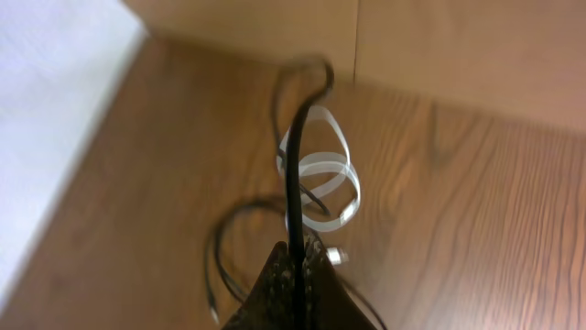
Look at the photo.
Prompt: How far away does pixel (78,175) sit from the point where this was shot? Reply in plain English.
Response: The depth of pixel (78,175) is 20.8 in.

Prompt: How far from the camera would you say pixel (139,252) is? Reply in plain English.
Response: Pixel (139,252) appears at a camera distance of 18.5 in.

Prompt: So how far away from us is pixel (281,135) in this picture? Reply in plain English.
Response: Pixel (281,135) appears at a camera distance of 18.8 in.

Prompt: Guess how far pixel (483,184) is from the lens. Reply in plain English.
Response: Looking through the camera, pixel (483,184) is about 15.8 in away.

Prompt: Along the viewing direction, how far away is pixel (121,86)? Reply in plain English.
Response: In camera coordinates, pixel (121,86) has a depth of 21.8 in.

